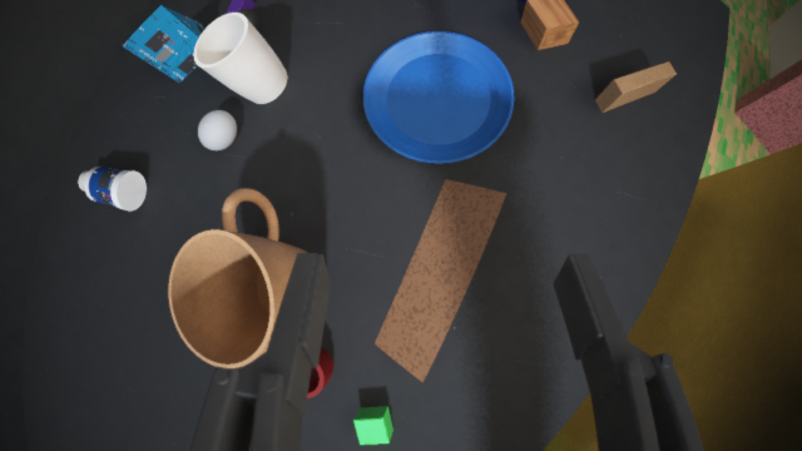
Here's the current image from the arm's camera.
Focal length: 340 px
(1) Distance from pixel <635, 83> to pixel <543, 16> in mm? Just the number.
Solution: 105
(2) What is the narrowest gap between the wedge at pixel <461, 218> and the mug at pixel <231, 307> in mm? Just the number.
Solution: 57
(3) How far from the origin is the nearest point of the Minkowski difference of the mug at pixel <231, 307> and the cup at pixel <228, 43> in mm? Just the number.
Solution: 108
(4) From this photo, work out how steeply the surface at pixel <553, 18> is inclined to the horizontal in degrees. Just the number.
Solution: 0
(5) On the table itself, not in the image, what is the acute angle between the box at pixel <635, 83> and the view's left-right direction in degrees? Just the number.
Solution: 23
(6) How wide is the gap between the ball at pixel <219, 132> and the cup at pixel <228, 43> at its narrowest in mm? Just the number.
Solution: 23
